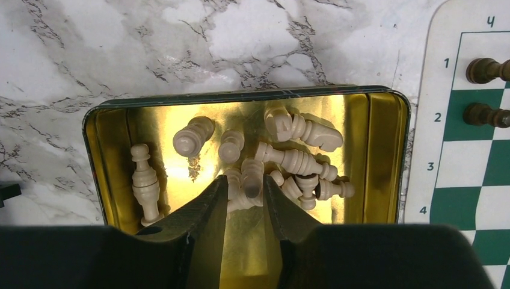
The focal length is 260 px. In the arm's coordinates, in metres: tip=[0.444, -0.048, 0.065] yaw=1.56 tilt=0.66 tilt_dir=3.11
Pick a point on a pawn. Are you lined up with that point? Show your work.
Pawn: pixel (192, 136)
Spot straight below the gripper: (245, 172)
Error right in the image ≈ -0.028 m
Error up in the image ≈ 0.027 m
Image right, in the arm's axes = (cos(yaw), sin(yaw)) = (cos(1.56), sin(1.56)) = (0.011, 1.000)
Image up, in the arm's axes = (-sin(yaw), cos(yaw)) = (-1.000, 0.011)
Move = error right * image right + error up * image up = -0.028 * (0.011, 1.000) + 0.027 * (-1.000, 0.011) = (-0.027, -0.028) m
New position = tip + move = (0.444, -0.048) + (-0.027, -0.028) = (0.417, -0.076) m
Length of the move = sqrt((-0.027)^2 + (-0.028)^2) = 0.039 m
Lined up (within 0.02 m)? 0.039 >= 0.02, so no
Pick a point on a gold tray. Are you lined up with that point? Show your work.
Gold tray: pixel (365, 111)
Spot straight below the gripper: (245, 172)
Error right in the image ≈ 0.084 m
Error up in the image ≈ 0.037 m
Image right, in the arm's axes = (cos(yaw), sin(yaw)) = (cos(1.56), sin(1.56)) = (0.011, 1.000)
Image up, in the arm's axes = (-sin(yaw), cos(yaw)) = (-1.000, 0.011)
Move = error right * image right + error up * image up = 0.084 * (0.011, 1.000) + 0.037 * (-1.000, 0.011) = (-0.036, 0.084) m
New position = tip + move = (0.444, -0.048) + (-0.036, 0.084) = (0.408, 0.036) m
Length of the move = sqrt((-0.036)^2 + 0.084^2) = 0.091 m
Lined up (within 0.02 m)? 0.091 >= 0.02, so no
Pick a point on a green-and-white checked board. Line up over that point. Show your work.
Green-and-white checked board: pixel (459, 177)
Spot straight below the gripper: (245, 172)
Error right in the image ≈ 0.163 m
Error up in the image ≈ -0.014 m
Image right, in the arm's axes = (cos(yaw), sin(yaw)) = (cos(1.56), sin(1.56)) = (0.011, 1.000)
Image up, in the arm's axes = (-sin(yaw), cos(yaw)) = (-1.000, 0.011)
Move = error right * image right + error up * image up = 0.163 * (0.011, 1.000) + (-0.014) * (-1.000, 0.011) = (0.016, 0.163) m
New position = tip + move = (0.444, -0.048) + (0.016, 0.163) = (0.460, 0.115) m
Length of the move = sqrt(0.016^2 + 0.163^2) = 0.164 m
Lined up before the move (within 0.02 m)? 0.164 >= 0.02, so no
